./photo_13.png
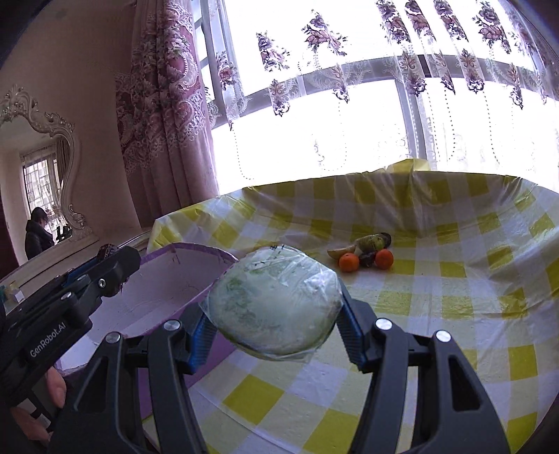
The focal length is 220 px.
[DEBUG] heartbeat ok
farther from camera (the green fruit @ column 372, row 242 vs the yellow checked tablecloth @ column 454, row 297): the green fruit
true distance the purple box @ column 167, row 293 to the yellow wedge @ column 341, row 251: 15.6 inches
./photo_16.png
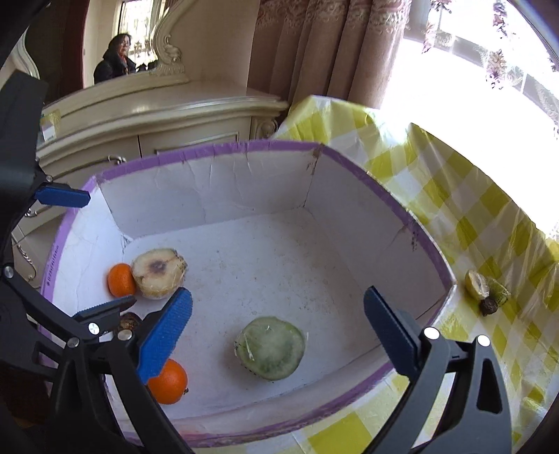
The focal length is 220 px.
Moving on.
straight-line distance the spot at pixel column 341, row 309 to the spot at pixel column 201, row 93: 22.9 inches
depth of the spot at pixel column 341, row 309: 9.2 inches
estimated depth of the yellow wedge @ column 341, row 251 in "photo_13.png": 17.1 inches
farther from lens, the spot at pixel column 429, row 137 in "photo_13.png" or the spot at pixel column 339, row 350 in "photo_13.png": the spot at pixel column 429, row 137 in "photo_13.png"
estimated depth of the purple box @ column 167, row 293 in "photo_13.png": 16.9 inches
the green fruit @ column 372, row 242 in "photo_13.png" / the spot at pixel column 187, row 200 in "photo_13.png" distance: 21.5 inches
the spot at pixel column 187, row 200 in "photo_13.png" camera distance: 25.1 inches
